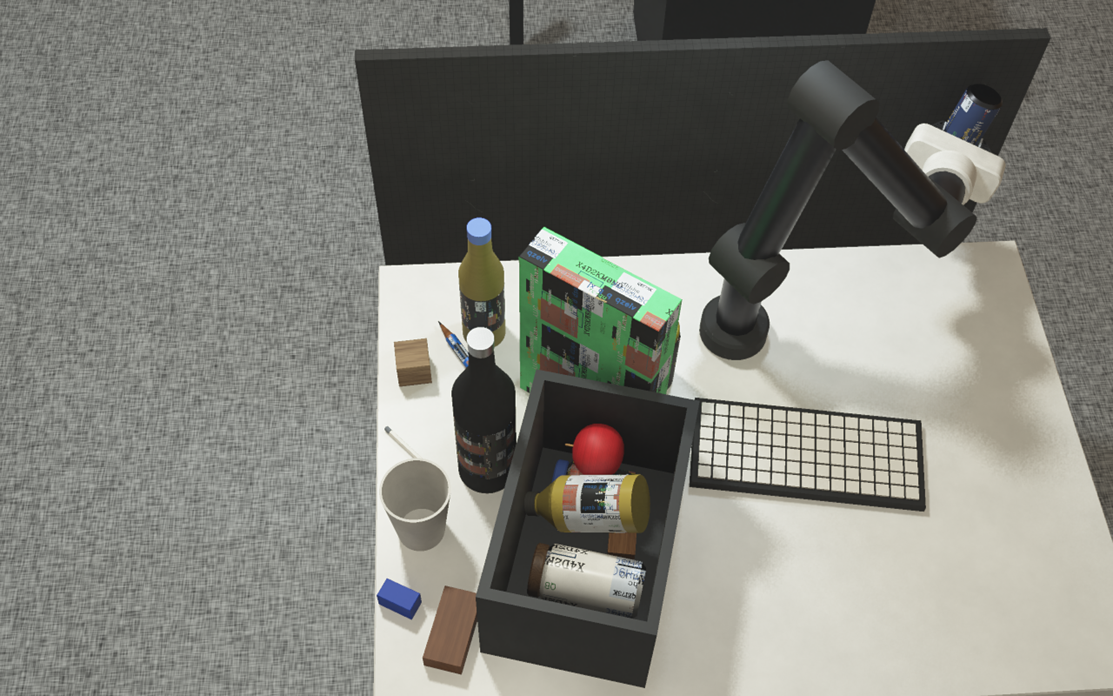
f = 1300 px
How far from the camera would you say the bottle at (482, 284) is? Estimated at 1.67 m.
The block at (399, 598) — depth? The depth is 1.56 m.
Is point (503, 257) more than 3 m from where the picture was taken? no
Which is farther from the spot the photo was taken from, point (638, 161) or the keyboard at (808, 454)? Point (638, 161) is more distant.
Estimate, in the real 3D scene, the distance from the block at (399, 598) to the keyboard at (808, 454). Close to 0.56 m.
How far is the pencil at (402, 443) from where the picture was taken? The pencil at (402, 443) sits about 1.70 m away.
